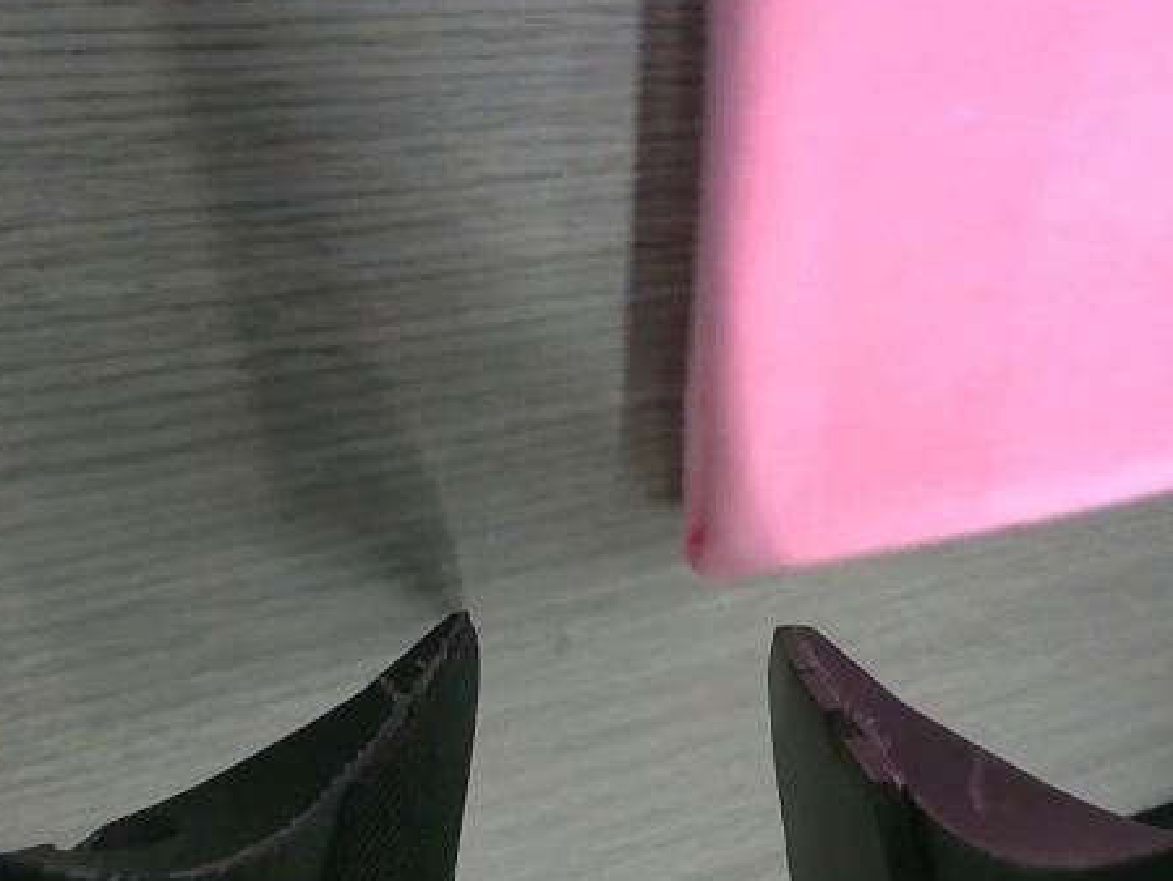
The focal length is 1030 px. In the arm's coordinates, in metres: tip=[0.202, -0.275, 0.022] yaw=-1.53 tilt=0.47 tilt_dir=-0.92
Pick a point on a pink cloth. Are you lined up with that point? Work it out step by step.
Pink cloth: at (1095, 179)
Going straight down, the gripper lands at: (594, 585)
Offset right in the image ≈ 0.069 m
Offset up in the image ≈ 0.059 m
Image right, in the arm's axes = (cos(yaw), sin(yaw)) = (cos(-1.53), sin(-1.53)) = (0.041, -0.999)
Image up, in the arm's axes = (-sin(yaw), cos(yaw)) = (0.999, 0.041)
Move = offset right · image right + offset up · image up = 0.069 · (0.041, -0.999) + 0.059 · (0.999, 0.041) = (0.062, -0.067) m
Target = tip + move = (0.202, -0.275) + (0.062, -0.067) = (0.264, -0.342) m
Distance to move = √(0.062² + (-0.067)²) = 0.091 m
Lined up (within 0.02 m)? 0.091 ≥ 0.02, so no
